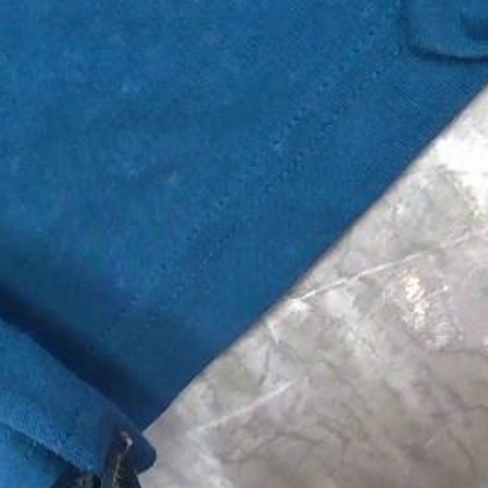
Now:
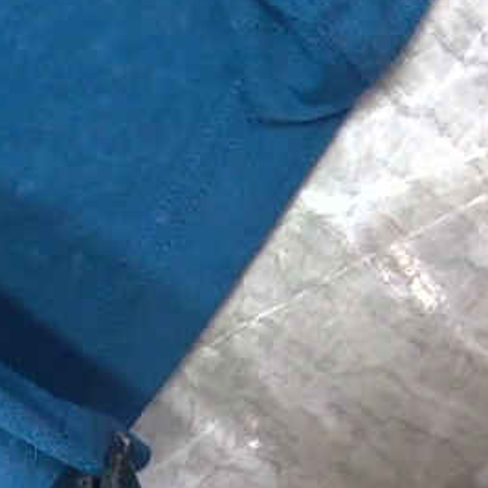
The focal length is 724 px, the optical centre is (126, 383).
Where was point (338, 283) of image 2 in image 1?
[455, 250]
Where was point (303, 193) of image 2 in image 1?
[440, 143]
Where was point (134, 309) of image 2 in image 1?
[227, 245]
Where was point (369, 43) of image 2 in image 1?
out of view
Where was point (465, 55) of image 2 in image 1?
out of view
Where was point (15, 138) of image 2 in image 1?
[130, 27]
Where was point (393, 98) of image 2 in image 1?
out of view
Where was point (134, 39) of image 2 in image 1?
out of view
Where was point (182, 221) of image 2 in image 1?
[301, 153]
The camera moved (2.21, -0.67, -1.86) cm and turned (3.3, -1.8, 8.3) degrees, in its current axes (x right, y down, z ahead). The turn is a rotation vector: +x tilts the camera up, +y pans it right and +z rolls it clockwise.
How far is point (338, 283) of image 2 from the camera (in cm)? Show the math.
Same point in image 1: (455, 250)
Lens distortion: small
Corrected for the turn = (455, 250) rotated by (-3.3, 1.8, -8.3) degrees = (459, 243)
Disparity in x = 459 − 338 = 121 px
Pixels from centre = 459 − 126 = 333 px
Depth = (focal length × move right − pixels from centre × move ahead) / disparity = (724 × 2.21 − 333 × (-1.86)) / 121 = (1600.04 − (-619.38)) / 121 = 2219.42 / 121 = 18.3 cm
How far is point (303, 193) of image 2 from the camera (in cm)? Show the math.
Same point in image 1: (440, 143)
Lens distortion: small
Corrected for the turn = (440, 143) rotated by (-3.3, 1.8, -8.3) degrees = (426, 142)
Disparity in x = 426 − 303 = 123 px
Pixels from centre = 426 − 126 = 300 px
Depth = (focal length × move right − pixels from centre × move ahead) / disparity = (724 × 2.21 − 300 × (-1.86)) / 123 = (1600.04 − (-558)) / 123 = 2158.04 / 123 = 17.5 cm
